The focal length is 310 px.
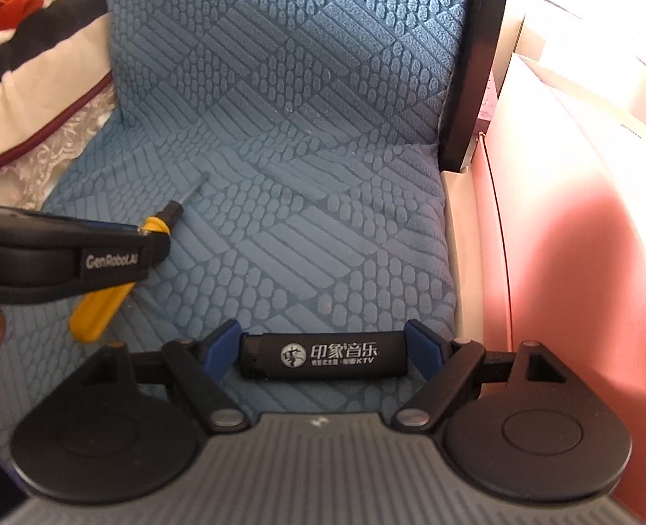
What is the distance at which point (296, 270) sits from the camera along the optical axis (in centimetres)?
19.6

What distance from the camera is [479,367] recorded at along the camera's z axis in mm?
83

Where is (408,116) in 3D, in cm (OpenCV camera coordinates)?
(8.0, -13.4, 26.4)

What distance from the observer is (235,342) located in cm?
12.2

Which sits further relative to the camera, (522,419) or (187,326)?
(187,326)

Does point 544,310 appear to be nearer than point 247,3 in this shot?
Yes

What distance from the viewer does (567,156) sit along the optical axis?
0.111 m

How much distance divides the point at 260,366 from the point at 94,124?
1.073 ft

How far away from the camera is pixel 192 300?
17.9 centimetres

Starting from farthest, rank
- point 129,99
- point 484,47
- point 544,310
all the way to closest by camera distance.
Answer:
point 129,99, point 484,47, point 544,310

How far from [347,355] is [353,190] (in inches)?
5.51

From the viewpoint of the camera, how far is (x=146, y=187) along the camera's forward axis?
236mm

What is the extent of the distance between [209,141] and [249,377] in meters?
0.231

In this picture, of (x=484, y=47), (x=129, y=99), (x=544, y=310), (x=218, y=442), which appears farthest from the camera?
(x=129, y=99)

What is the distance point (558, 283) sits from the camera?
0.109 meters

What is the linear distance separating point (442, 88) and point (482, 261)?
15.5 cm

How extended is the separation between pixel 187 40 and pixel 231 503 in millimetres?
343

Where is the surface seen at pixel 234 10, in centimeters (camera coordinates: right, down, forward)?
(-8.0, -22.7, 21.2)

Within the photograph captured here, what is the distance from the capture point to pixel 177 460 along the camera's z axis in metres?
0.042

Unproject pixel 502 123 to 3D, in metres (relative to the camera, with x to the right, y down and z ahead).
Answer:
(0.144, -0.109, 0.205)

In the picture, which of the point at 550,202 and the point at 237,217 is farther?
the point at 237,217

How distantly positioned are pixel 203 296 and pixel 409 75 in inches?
9.46

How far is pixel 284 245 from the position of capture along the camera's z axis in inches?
8.18
